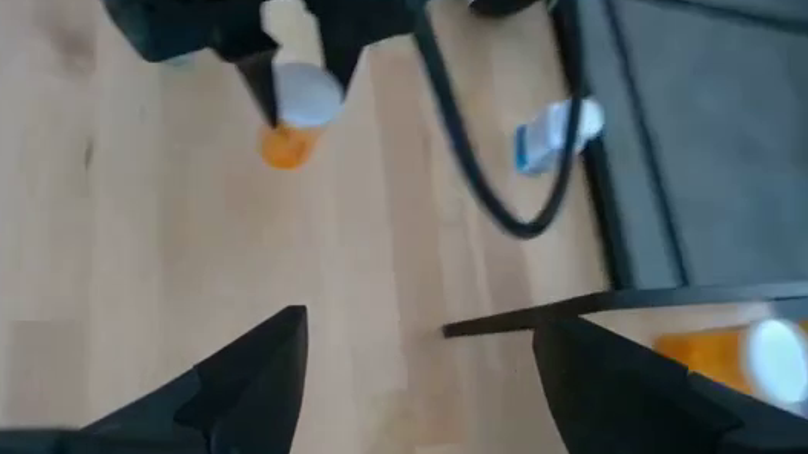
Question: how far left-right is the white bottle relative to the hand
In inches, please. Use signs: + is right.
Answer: 5.9

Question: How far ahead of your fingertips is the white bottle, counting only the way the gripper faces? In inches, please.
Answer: 15.2

